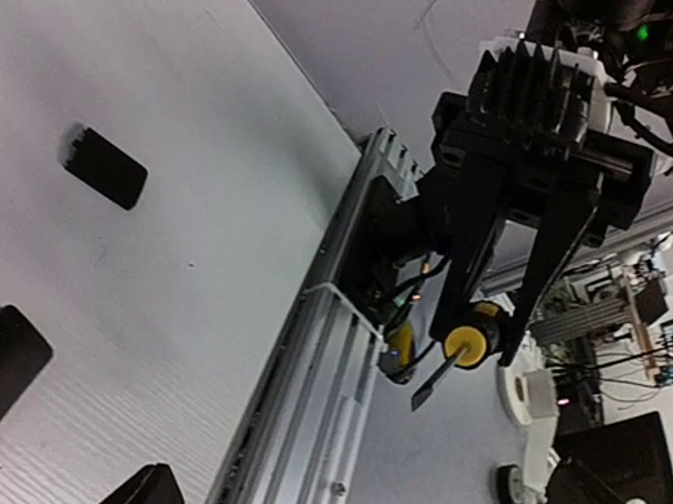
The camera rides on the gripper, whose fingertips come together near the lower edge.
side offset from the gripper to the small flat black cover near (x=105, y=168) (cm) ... 17.5 left
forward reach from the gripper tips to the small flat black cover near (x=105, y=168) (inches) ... 9.5
